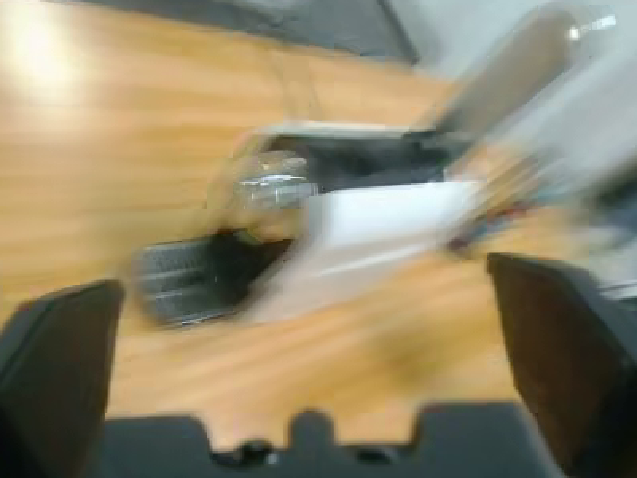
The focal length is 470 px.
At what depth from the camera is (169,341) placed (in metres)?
0.428

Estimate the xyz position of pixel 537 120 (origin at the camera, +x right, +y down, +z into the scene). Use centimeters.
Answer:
(105.8, -56.2, 247.0)

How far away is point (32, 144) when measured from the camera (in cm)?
45.4

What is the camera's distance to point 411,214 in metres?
0.395

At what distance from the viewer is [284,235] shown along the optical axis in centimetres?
35.8

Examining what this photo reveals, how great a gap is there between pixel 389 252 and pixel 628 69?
222.6 cm

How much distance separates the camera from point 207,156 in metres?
0.574

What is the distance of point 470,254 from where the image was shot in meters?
0.782

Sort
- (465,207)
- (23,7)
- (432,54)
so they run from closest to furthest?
1. (465,207)
2. (23,7)
3. (432,54)

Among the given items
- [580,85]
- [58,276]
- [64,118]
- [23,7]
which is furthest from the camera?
[580,85]

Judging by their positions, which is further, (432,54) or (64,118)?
(432,54)

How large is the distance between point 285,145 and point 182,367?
8.66 inches

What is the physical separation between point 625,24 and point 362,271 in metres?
2.279

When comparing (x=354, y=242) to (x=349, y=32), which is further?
(x=349, y=32)

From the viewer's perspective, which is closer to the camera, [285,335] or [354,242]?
[354,242]

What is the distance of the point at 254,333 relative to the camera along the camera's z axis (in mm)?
484

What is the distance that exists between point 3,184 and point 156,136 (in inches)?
6.79

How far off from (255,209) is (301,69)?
479 mm

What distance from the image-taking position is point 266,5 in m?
2.267

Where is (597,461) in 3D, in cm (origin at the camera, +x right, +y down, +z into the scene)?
(4.8, 3.8, 7.9)

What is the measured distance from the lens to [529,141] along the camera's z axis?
251.2 cm

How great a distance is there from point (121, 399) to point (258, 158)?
0.753 ft

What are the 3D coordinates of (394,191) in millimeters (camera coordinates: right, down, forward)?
(57, -34, 370)
